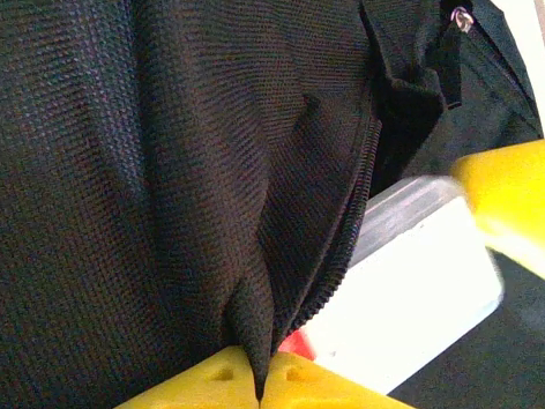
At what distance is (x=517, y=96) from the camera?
0.25 metres

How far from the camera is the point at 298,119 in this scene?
12.3 centimetres

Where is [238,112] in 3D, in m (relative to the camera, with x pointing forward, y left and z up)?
(0.093, 0.007, 0.019)

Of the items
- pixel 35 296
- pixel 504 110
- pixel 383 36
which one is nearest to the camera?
pixel 35 296

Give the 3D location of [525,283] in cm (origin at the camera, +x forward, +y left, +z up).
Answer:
(24.8, -13.6, -4.3)

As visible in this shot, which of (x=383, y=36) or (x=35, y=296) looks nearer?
(x=35, y=296)

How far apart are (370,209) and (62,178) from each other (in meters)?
0.08

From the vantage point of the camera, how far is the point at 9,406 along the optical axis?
0.07 meters

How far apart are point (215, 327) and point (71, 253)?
0.094 feet

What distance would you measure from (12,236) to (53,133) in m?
0.02

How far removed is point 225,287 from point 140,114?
3.4 cm

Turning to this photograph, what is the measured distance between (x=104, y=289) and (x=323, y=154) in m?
0.06

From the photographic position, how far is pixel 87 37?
2.80 inches

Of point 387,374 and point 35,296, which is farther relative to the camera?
point 387,374

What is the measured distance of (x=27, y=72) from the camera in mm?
67

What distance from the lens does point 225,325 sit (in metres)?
0.09

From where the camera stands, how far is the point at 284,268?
9.5cm

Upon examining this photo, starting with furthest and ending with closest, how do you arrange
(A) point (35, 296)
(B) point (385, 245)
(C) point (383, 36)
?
(C) point (383, 36) > (B) point (385, 245) > (A) point (35, 296)

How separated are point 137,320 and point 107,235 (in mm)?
16

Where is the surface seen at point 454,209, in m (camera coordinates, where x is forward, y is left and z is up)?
(0.117, -0.046, -0.001)

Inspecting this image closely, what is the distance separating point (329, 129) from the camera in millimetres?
123

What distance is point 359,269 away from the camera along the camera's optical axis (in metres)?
0.11

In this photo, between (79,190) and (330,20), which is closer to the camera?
(79,190)
